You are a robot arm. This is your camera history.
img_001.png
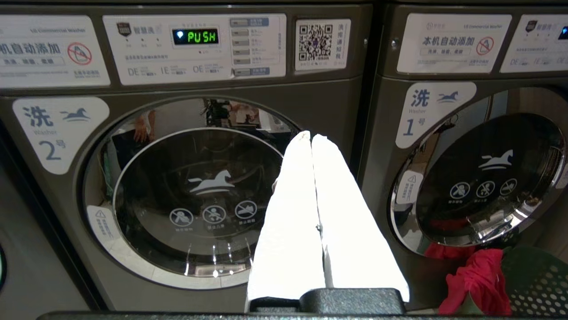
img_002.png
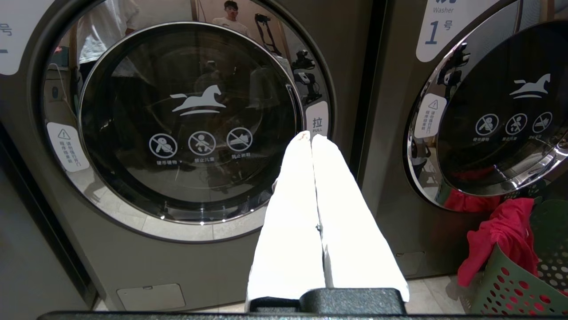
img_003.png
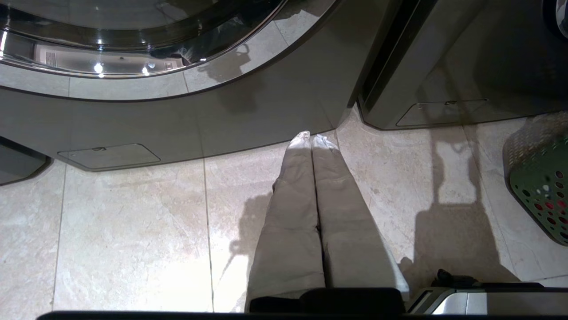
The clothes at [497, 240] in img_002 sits 719 millimeters from the camera.
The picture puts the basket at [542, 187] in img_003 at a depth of 617 millimeters.
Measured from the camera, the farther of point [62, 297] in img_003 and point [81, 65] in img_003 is point [62, 297] in img_003.
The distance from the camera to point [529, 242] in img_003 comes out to 672 millimeters.
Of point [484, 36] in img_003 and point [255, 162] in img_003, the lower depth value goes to point [484, 36] in img_003.
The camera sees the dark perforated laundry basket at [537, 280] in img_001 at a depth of 967 millimeters.
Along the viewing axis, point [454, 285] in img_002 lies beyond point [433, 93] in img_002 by 355 millimeters.
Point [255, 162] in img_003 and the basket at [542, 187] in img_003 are 636 millimeters apart.
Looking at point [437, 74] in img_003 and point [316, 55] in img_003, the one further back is point [437, 74] in img_003.
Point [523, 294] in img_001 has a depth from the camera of 1010 millimeters.
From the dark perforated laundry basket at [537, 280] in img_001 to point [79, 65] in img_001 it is 1396 millimeters.
